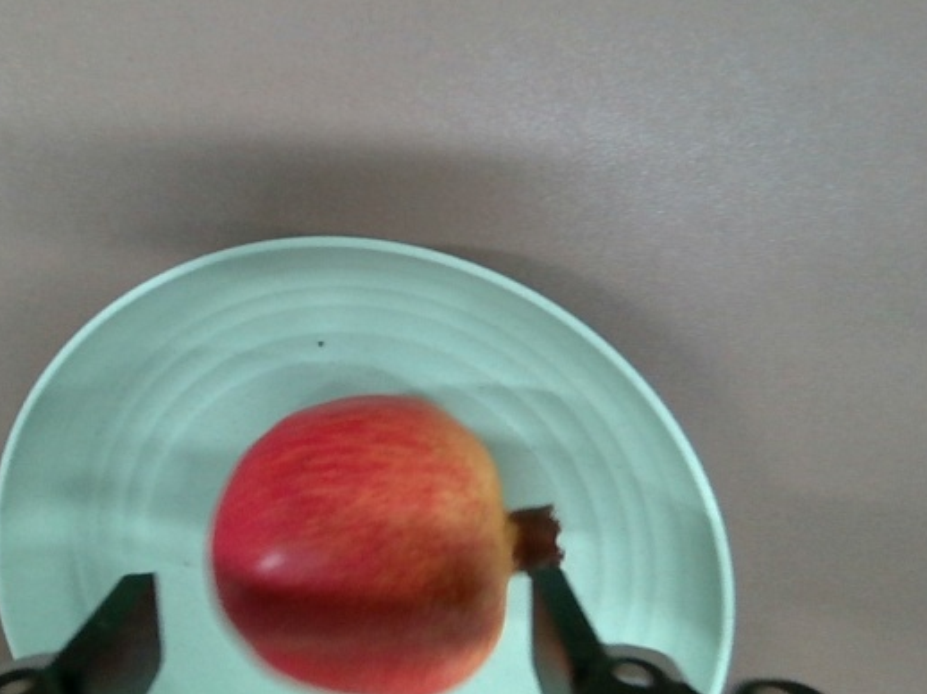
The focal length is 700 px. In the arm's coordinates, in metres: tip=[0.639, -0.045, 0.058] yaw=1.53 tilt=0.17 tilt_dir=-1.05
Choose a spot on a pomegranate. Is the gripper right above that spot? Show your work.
Pomegranate: at (362, 542)
Where the gripper would land: (347, 608)
Error right in the image: about 0.006 m
Error up in the image: about 0.021 m
Image right, in the arm's axes = (cos(yaw), sin(yaw)) = (cos(1.53), sin(1.53)) = (0.041, 0.999)
Image up, in the arm's axes = (-sin(yaw), cos(yaw)) = (-0.999, 0.041)
Move = error right * image right + error up * image up = 0.006 * (0.041, 0.999) + 0.021 * (-0.999, 0.041) = (-0.021, 0.007) m
Target = tip + move = (0.639, -0.045) + (-0.021, 0.007) = (0.618, -0.038) m
Length of the move = sqrt((-0.021)^2 + 0.007^2) = 0.022 m
Lined up (within 0.02 m)? 0.022 >= 0.02, so no
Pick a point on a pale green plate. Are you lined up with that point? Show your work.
Pale green plate: at (138, 390)
Where the gripper would land: (347, 608)
Error right in the image: about -0.076 m
Error up in the image: about 0.038 m
Image right, in the arm's axes = (cos(yaw), sin(yaw)) = (cos(1.53), sin(1.53)) = (0.041, 0.999)
Image up, in the arm's axes = (-sin(yaw), cos(yaw)) = (-0.999, 0.041)
Move = error right * image right + error up * image up = -0.076 * (0.041, 0.999) + 0.038 * (-0.999, 0.041) = (-0.041, -0.074) m
Target = tip + move = (0.639, -0.045) + (-0.041, -0.074) = (0.598, -0.119) m
Length of the move = sqrt((-0.041)^2 + (-0.074)^2) = 0.085 m
Lined up (within 0.02 m)? 0.085 >= 0.02, so no
